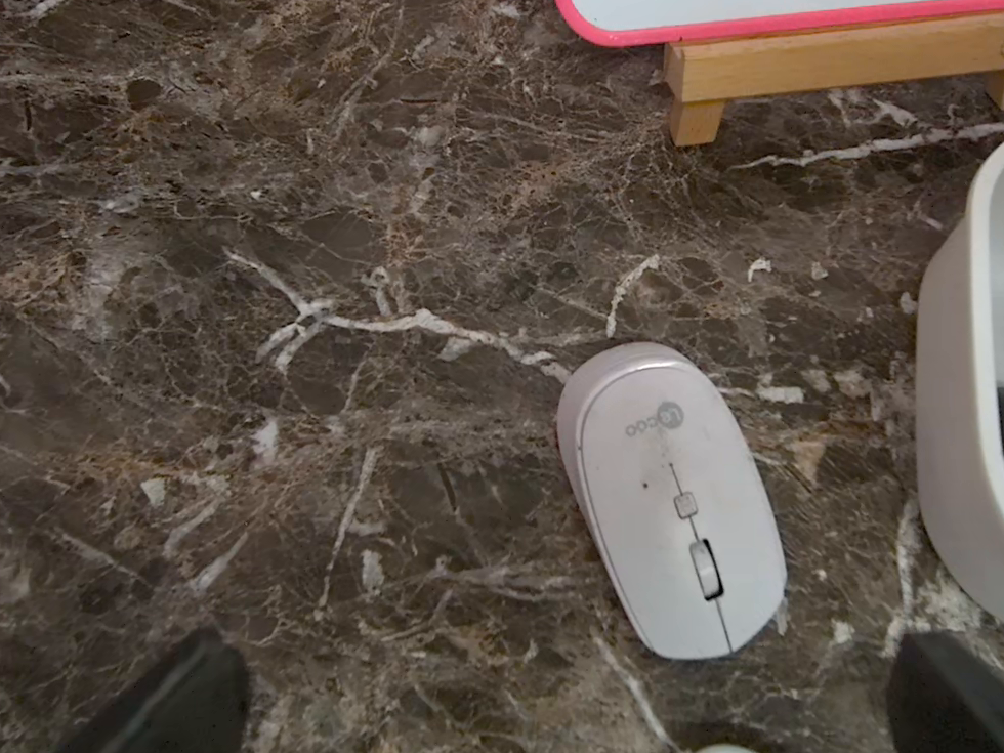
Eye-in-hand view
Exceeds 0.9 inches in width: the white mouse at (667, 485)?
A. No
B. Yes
B.

